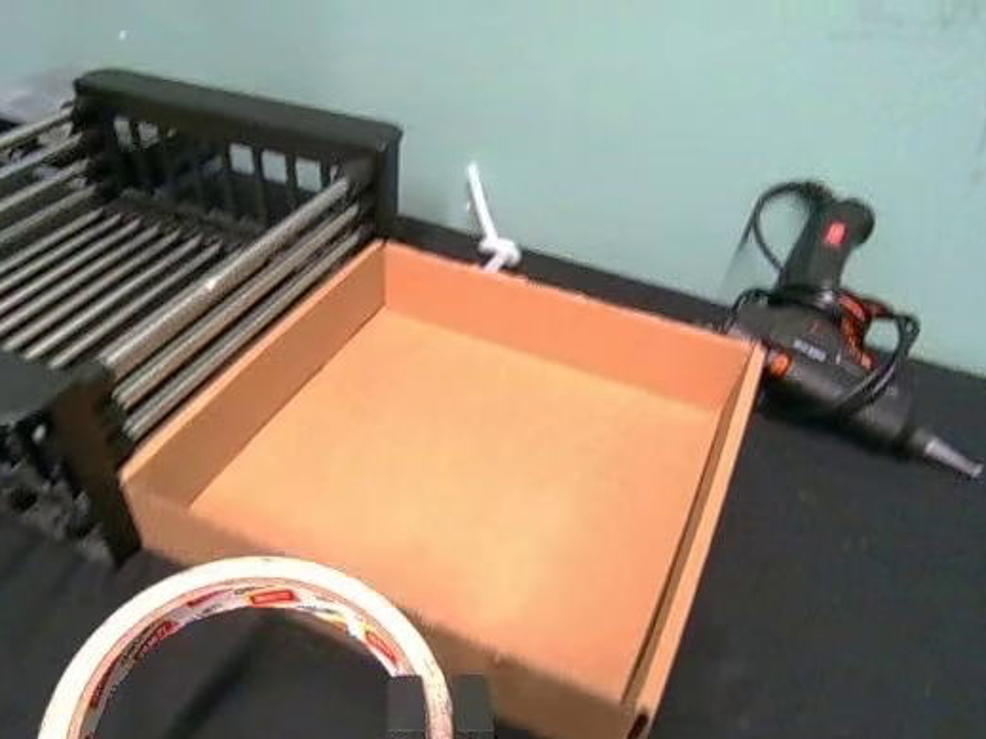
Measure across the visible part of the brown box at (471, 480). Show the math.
Real span ≈ 20.0 cm
Endpoints: (211, 385), (701, 564)
Span in pixels = √((701 − 211)² + (564 − 385)²) = 522 px
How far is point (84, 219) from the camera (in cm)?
47.1
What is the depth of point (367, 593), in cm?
19.3
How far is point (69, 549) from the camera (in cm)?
29.9
